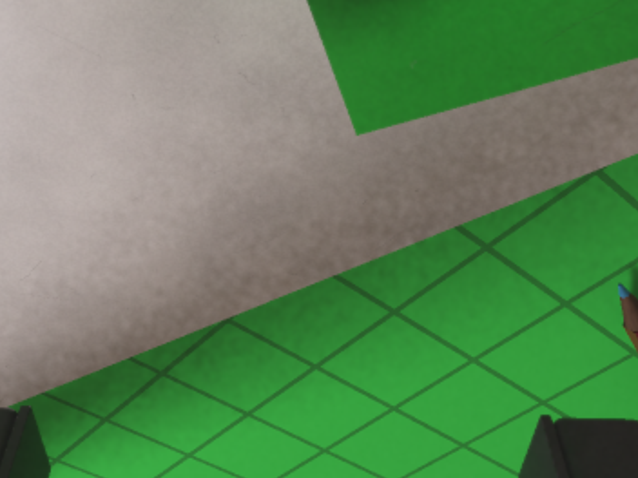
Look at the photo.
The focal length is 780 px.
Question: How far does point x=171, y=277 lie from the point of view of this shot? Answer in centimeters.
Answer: around 23.2 centimeters

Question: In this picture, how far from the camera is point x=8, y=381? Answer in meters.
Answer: around 0.266 meters

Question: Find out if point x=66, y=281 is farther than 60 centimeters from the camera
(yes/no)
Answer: no

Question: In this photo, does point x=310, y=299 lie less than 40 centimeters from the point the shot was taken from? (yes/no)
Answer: yes

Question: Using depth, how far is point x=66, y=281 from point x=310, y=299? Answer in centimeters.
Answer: around 7.4 centimeters

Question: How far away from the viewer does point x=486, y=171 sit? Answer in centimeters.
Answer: around 20.5 centimeters

